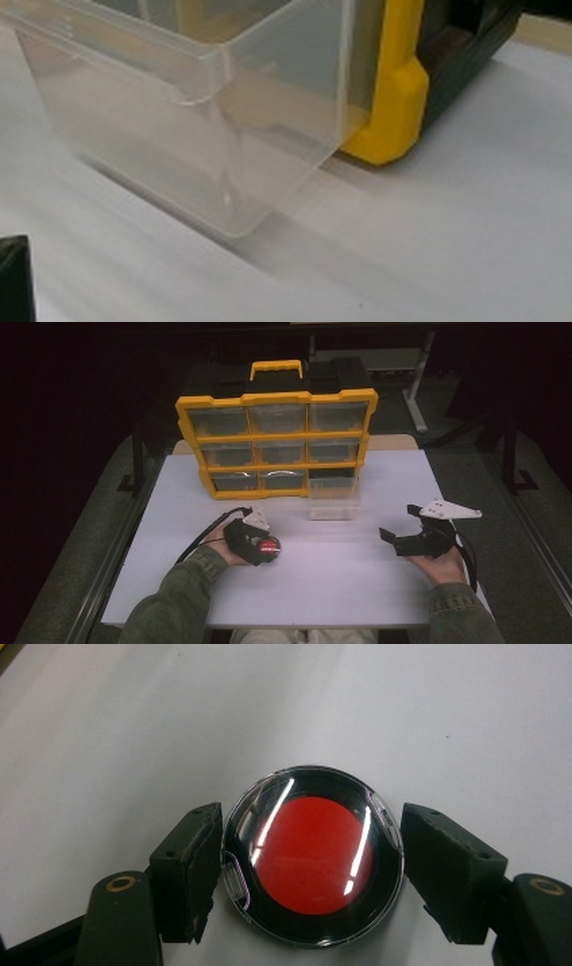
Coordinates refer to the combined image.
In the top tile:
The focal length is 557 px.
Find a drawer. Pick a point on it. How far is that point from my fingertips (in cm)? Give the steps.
Where the fingertips would meet: pixel (293, 244), depth ≈ 11.2 cm
Drawer: pixel (187, 60), depth ≈ 15.0 cm
Forward = object depth - fingertip depth = 15.0 - 11.2 = 3.8 cm
Right of the fingertips ≈ -2.6 cm
Down from the fingertips ≈ -4.8 cm
Distance = sqrt(forward^2 + right^2 + down^2) = sqrt(3.8^2 + (-2.6)^2 + (-4.8)^2) = 6.7 cm
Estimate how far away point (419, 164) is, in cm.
27.1
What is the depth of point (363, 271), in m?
0.225
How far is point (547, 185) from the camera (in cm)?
25.8
